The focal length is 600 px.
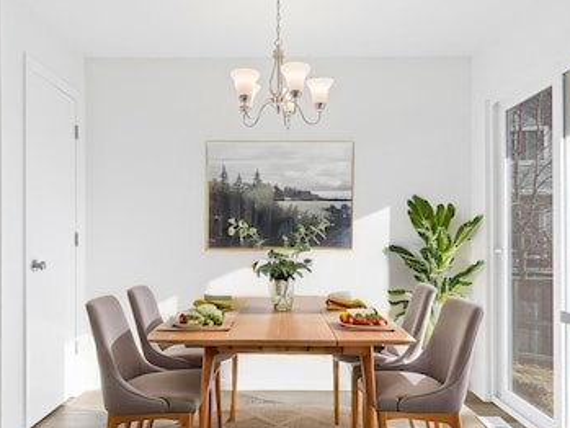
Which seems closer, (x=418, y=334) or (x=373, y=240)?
(x=418, y=334)

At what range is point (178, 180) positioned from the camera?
473 centimetres

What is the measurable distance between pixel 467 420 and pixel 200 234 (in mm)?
2348

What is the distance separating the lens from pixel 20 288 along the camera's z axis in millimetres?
3472

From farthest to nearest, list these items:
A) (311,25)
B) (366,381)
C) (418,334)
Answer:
1. (311,25)
2. (418,334)
3. (366,381)

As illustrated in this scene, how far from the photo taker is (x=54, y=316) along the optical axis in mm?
4031

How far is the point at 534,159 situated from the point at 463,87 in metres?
1.21

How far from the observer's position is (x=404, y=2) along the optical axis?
3650 mm

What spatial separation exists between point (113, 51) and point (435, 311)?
314 centimetres

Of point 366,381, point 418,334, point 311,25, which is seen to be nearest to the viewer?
point 366,381

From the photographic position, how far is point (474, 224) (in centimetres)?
444

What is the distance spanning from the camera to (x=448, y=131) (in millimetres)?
4735

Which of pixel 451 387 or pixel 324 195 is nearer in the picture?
pixel 451 387

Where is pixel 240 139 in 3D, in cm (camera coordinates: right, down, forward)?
(-35, -58, 475)

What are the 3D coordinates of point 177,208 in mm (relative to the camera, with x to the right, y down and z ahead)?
(-846, -41, 4719)

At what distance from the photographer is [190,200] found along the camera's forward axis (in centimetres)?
472

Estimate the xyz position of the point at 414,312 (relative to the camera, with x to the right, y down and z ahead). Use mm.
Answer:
(750, 578, 3496)

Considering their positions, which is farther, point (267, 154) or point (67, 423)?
point (267, 154)

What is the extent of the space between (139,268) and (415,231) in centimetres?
217

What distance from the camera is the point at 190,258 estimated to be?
15.4 feet

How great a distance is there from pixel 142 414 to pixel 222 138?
2.72m

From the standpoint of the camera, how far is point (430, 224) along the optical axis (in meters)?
4.49

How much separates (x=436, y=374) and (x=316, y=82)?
1611 mm
